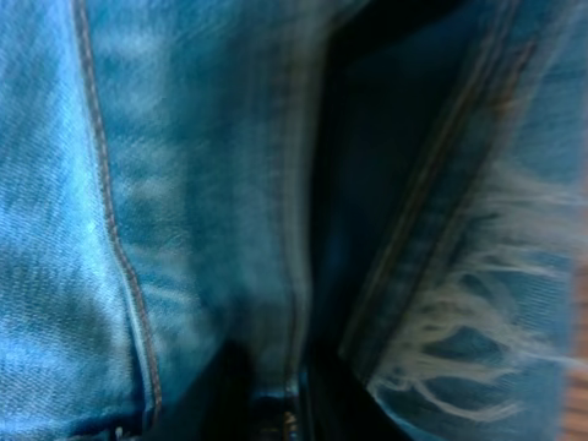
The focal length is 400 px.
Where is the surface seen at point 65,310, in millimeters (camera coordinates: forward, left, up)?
(103, 61, -24)

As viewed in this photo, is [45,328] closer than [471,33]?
No

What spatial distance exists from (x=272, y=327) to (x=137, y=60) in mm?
69

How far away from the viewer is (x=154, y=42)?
86mm

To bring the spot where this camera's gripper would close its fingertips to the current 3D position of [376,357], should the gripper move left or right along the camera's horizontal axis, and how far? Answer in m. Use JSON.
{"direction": "right", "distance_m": 0.025}

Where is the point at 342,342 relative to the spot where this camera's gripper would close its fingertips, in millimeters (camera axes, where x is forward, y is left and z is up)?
(3, -16, 5)

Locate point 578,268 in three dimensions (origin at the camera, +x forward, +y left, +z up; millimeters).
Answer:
(92, -64, -11)

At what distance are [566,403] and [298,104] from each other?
9.7 centimetres

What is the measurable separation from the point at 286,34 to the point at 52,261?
3.19 inches

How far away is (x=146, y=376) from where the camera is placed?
10.6cm

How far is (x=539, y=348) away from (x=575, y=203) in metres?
0.04

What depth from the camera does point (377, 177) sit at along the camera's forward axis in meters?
0.09

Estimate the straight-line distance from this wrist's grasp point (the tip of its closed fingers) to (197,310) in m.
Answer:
0.02

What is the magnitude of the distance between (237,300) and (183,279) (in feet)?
0.05

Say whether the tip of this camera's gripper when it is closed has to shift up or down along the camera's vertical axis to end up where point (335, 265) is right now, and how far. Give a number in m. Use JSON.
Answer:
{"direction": "up", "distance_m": 0.024}

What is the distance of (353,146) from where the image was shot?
9.1cm

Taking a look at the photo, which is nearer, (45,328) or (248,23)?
(248,23)

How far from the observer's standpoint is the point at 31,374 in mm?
108

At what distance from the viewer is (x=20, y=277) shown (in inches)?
3.97

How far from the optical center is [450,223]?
9.2cm

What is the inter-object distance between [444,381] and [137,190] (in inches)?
3.51

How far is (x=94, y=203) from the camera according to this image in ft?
0.32

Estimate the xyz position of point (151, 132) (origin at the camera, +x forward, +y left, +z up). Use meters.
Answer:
(0.092, 0.034, 0.021)

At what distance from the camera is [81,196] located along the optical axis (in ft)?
0.32
